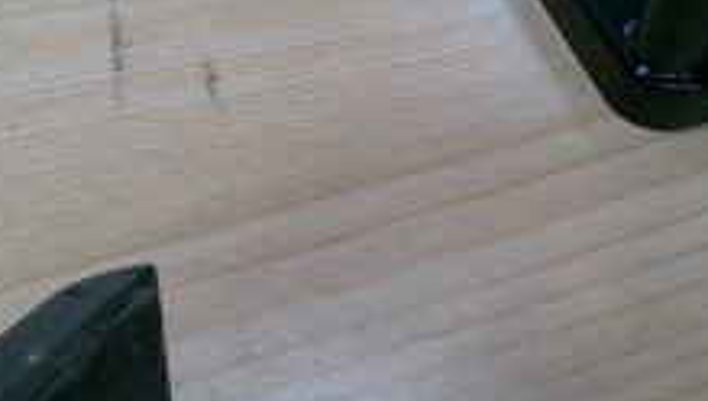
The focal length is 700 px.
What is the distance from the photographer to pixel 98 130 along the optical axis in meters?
0.164

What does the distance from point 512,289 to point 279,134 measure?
0.207 feet

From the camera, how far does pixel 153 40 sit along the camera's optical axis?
181 millimetres

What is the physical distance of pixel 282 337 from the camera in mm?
132

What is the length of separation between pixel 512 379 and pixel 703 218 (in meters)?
0.056

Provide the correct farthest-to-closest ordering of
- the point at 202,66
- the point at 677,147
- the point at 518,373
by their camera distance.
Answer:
1. the point at 202,66
2. the point at 677,147
3. the point at 518,373

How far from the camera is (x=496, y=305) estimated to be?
0.133 m

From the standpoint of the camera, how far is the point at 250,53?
17.7 centimetres

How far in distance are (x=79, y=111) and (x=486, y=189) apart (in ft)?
0.311

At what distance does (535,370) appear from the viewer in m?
0.125

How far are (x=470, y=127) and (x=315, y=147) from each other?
0.035m

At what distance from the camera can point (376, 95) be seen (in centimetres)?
16.7

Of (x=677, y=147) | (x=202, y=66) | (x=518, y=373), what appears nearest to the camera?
(x=518, y=373)

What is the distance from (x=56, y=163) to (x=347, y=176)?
64mm

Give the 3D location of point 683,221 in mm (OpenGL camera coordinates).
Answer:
(69, -4, -142)

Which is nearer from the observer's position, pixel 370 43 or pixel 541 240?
pixel 541 240

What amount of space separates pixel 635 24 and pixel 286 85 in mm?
82

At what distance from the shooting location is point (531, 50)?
0.570 feet

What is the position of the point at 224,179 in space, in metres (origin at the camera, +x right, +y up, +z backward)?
(-0.027, 0.004, -0.154)

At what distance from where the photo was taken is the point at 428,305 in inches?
5.28

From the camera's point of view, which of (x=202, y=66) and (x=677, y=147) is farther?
(x=202, y=66)

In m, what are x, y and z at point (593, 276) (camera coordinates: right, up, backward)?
(0.048, -0.015, -0.136)

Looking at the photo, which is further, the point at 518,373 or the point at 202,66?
the point at 202,66
